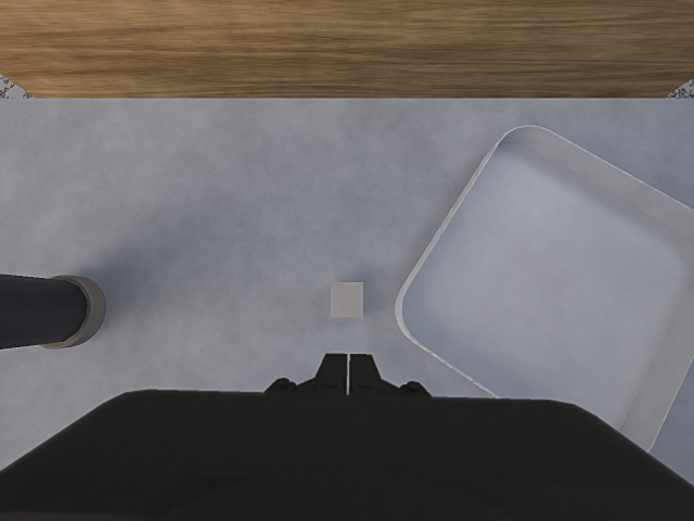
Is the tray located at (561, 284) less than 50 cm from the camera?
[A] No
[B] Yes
[B] Yes
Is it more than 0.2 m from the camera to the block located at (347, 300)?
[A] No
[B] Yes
[B] Yes
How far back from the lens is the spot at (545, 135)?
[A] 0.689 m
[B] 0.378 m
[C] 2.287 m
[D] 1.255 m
[B] 0.378 m
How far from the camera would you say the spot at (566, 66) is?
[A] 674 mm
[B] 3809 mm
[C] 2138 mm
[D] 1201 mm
[A] 674 mm
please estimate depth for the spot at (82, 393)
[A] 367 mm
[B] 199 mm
[A] 367 mm
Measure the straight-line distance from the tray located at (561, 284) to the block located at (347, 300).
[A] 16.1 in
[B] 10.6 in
[B] 10.6 in
